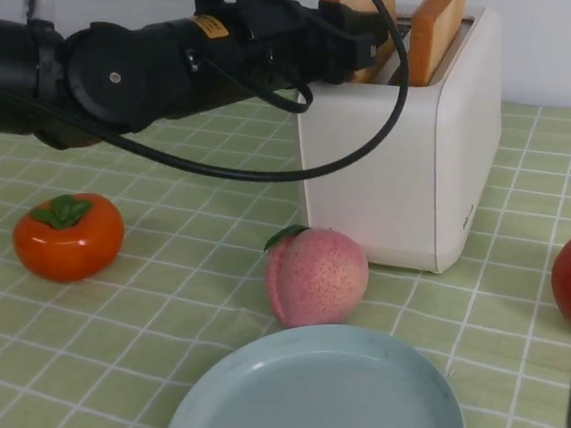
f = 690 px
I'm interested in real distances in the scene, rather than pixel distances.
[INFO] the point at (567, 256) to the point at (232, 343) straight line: 25.4 cm
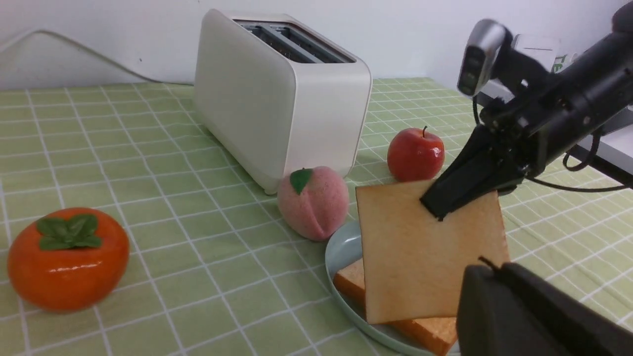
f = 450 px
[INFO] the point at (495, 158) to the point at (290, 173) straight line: 22.6 cm
